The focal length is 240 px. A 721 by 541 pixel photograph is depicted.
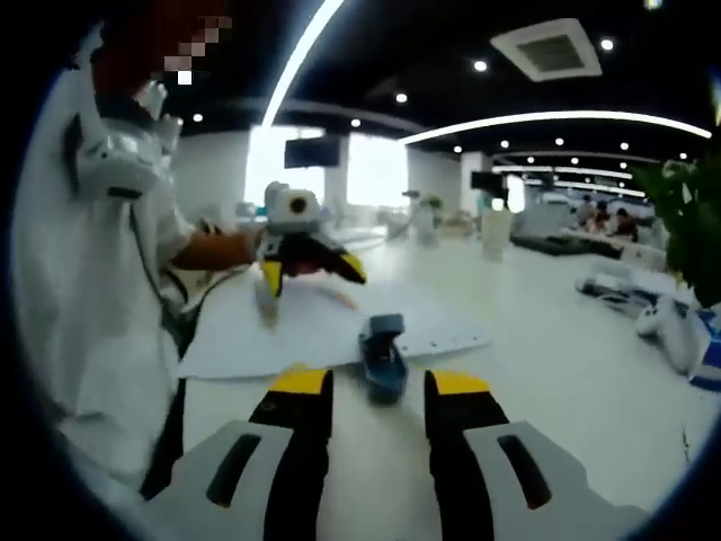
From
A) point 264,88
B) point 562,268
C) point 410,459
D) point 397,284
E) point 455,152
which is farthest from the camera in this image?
point 455,152

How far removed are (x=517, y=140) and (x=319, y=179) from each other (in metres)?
4.71

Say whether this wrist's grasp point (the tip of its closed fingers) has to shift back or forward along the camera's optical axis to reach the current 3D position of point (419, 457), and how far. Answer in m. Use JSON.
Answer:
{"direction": "back", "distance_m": 0.033}

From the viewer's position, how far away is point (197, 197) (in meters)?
3.37

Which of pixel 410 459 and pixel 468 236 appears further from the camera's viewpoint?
pixel 468 236

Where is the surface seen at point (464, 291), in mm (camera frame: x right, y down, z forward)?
(139, 44, 348)

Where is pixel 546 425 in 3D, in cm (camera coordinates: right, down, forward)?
(11.0, 10.3, 9.5)

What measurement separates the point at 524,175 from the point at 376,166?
3737mm

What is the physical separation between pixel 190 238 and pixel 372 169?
5066 millimetres

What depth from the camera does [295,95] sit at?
10.981 feet

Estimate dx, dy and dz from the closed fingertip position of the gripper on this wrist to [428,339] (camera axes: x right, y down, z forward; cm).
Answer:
(4.1, 1.9, 9.0)

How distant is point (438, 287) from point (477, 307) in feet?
0.28

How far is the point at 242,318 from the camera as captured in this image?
244mm

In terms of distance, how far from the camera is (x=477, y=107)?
3.41 meters

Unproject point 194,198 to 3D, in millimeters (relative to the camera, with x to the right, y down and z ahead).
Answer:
(-3253, -1155, 3334)

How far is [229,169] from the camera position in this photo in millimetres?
3610

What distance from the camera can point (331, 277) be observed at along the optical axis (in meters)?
0.41

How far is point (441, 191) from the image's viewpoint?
5864mm

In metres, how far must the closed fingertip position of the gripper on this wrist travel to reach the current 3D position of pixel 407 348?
0.08

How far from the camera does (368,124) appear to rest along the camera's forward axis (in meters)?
4.69

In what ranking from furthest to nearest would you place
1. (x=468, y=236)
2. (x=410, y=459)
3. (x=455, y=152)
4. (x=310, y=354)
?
(x=455, y=152) → (x=468, y=236) → (x=310, y=354) → (x=410, y=459)

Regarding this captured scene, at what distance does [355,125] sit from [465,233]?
4.67 metres

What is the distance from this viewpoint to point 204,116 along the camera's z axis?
2.95 metres

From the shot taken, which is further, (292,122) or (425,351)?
(292,122)

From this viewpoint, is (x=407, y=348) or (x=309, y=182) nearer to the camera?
(x=407, y=348)

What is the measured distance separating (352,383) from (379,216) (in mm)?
4677

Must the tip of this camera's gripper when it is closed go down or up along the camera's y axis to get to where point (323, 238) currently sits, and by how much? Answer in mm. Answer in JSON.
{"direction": "up", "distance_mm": 90}
